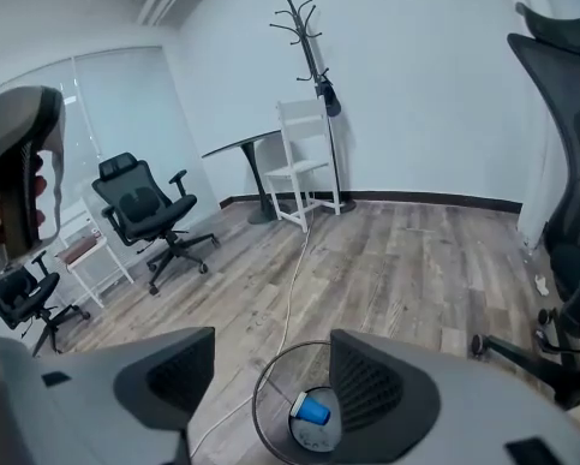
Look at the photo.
Q1. Where along the depth axis is point [203, 186], counting from the camera?
A1. about 2221 mm

Q2. Using depth, how far is point [190, 291] from point [296, 173]?
A2. about 988 mm

Q3. How far from the camera would you say point [296, 173] is?
A3. about 1116 mm

Q4. When you look at this photo, can you tell me which of the two, point [356, 95] or point [283, 270], is positioned farther away from the camera that took it?
A4. point [356, 95]

Q5. For this image, determine the depth of point [288, 204].
A5. about 1901 mm

